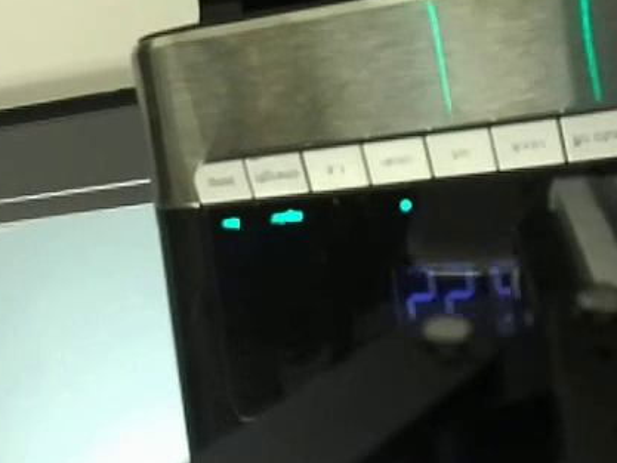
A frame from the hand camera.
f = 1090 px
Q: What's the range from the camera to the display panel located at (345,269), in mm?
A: ~270 mm.
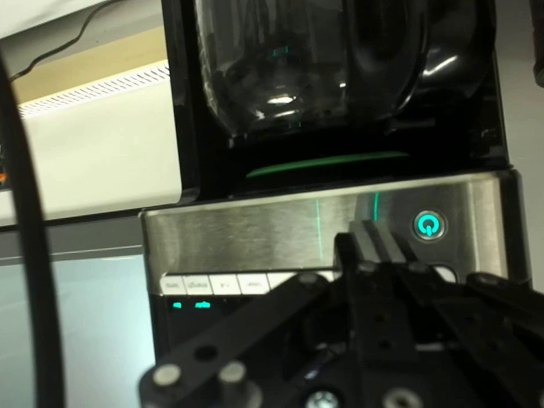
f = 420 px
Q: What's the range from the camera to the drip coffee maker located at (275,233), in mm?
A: ~193 mm.
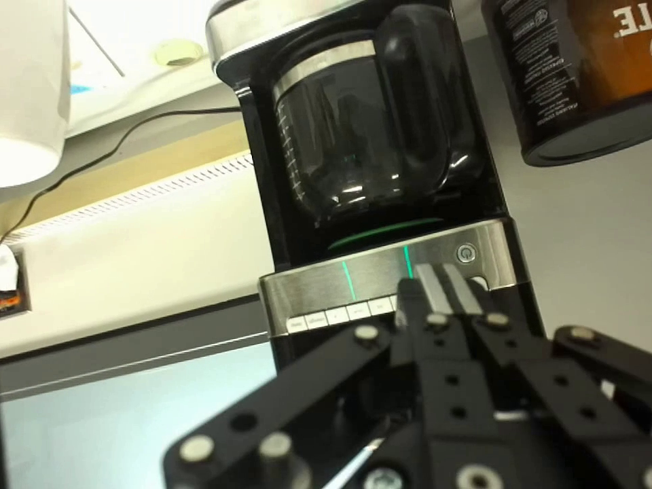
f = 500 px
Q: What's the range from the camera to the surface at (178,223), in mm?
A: ~871 mm.
